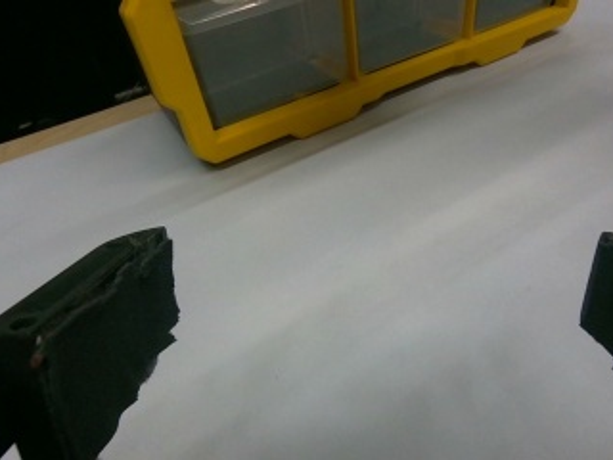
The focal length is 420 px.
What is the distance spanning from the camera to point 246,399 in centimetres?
17.4

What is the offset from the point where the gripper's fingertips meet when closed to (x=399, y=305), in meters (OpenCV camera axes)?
(0.026, 0.028, 0.083)

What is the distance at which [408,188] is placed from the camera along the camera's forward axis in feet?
0.843

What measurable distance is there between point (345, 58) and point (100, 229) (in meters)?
0.208

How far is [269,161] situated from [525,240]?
177 millimetres

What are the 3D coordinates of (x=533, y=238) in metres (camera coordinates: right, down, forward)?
(0.121, 0.005, 0.212)

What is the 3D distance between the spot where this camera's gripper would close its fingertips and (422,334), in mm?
86

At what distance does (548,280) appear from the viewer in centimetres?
19.1

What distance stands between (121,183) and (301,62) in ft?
0.510

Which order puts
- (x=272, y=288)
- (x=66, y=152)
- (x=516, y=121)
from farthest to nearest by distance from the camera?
(x=66, y=152) > (x=516, y=121) > (x=272, y=288)

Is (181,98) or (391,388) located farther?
(181,98)

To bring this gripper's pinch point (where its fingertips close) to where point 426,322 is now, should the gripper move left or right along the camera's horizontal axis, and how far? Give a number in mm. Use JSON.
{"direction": "right", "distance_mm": 36}

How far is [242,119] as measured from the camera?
298mm

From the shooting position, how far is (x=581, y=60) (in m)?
0.353

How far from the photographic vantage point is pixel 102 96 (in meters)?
1.733

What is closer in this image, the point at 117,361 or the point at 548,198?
the point at 117,361

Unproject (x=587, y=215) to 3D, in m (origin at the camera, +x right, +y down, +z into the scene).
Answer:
(0.155, -0.008, 0.218)

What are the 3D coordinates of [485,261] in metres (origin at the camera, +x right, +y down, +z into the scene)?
(0.092, 0.016, 0.206)

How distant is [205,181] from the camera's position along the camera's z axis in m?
0.295

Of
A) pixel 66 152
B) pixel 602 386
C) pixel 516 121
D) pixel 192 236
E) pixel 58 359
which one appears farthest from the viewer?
pixel 66 152

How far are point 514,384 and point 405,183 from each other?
13.9 centimetres

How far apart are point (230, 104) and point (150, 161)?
3.31 inches

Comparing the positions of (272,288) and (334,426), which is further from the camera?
(272,288)

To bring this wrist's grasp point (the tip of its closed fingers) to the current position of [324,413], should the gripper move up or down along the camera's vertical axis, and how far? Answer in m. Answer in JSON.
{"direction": "down", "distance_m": 0.065}

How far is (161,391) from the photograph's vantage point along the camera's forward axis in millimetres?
183

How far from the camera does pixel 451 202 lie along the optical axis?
242 mm

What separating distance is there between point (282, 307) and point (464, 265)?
94 millimetres
